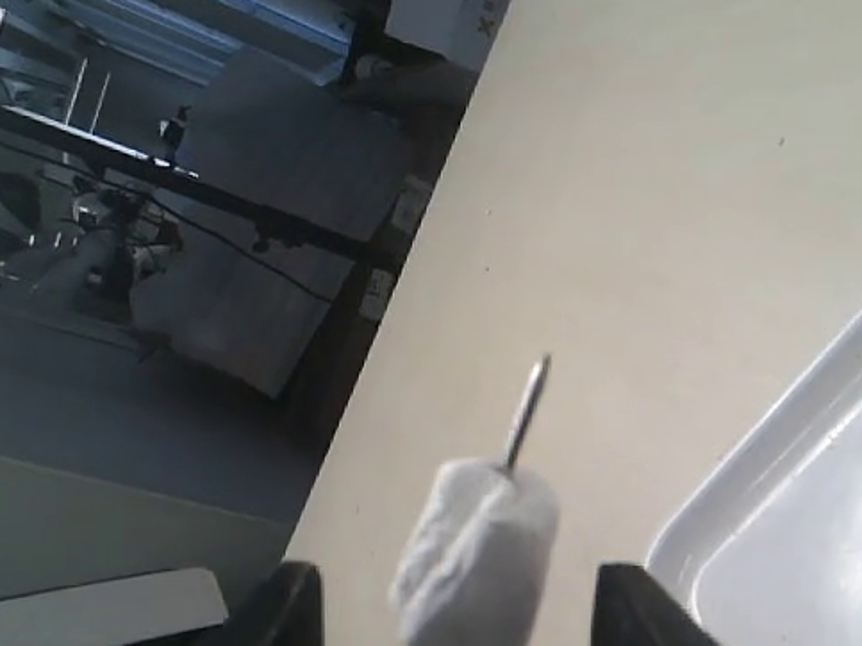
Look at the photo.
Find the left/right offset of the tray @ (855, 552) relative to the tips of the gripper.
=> Right 10.7 centimeters.
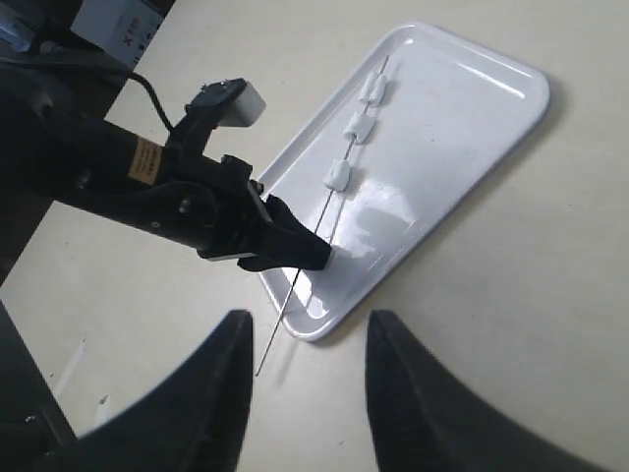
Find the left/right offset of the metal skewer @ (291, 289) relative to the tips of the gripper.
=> Left 1.4 centimeters.
